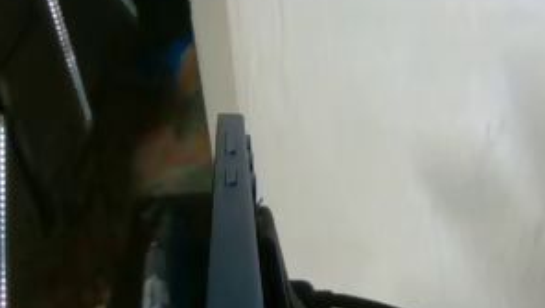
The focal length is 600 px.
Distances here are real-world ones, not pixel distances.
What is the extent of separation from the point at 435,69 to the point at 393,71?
1.00 inches

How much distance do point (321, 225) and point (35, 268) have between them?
1.225m

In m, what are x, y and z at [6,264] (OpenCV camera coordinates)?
(-0.669, 0.277, 1.454)

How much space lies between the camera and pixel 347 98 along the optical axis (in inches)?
15.23

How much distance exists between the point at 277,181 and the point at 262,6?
0.426 ft

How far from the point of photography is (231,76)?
38.0 cm

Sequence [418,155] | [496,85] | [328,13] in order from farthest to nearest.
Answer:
[418,155]
[496,85]
[328,13]

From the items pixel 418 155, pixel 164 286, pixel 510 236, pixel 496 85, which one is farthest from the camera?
pixel 510 236

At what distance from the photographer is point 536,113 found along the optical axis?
0.390 metres

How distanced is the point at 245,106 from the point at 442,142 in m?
0.133

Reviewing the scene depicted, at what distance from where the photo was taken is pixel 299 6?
0.351m

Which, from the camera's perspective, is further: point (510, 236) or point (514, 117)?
point (510, 236)

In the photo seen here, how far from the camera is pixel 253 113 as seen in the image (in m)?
0.396

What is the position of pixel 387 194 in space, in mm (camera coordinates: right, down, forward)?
(83, 30, 434)

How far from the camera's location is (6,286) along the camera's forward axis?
1.497 meters

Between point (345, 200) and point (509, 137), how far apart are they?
0.385 ft

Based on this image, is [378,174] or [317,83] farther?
[378,174]

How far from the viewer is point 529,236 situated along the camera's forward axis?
1.490ft

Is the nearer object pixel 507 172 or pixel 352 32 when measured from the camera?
pixel 352 32

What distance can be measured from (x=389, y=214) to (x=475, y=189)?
63 mm

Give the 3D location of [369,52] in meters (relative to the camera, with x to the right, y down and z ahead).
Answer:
(0.057, -0.060, 0.367)

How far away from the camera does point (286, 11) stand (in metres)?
0.353

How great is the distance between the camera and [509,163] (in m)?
0.414
